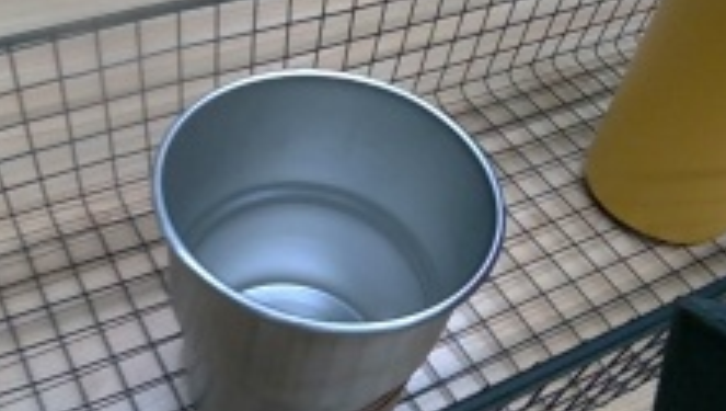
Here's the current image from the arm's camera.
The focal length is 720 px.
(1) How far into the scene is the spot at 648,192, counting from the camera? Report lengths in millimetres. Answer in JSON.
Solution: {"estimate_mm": 276}
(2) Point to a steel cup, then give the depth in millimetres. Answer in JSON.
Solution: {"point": [326, 261], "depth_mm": 233}
